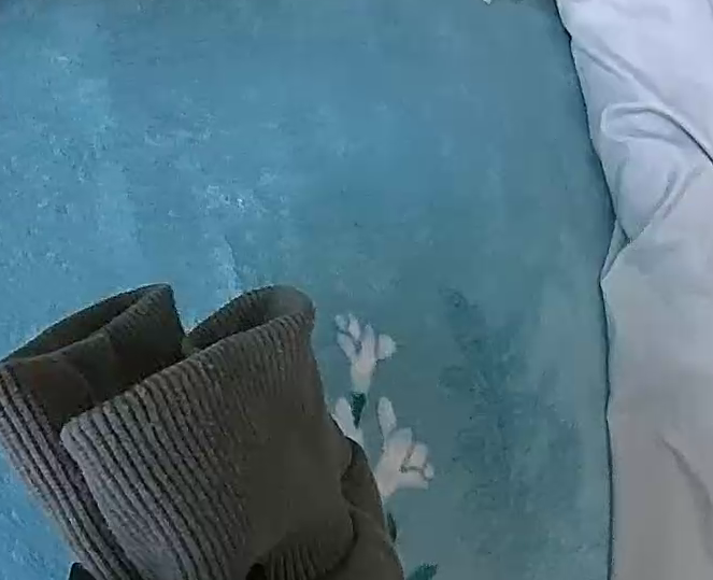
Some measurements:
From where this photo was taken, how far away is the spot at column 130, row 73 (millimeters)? 219 mm
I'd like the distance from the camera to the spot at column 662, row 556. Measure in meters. 0.393 m
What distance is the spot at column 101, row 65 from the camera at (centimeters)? 21.2 cm
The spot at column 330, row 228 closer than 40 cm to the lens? yes
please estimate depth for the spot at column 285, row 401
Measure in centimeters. 10.9 cm
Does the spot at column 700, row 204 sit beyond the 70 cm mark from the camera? no
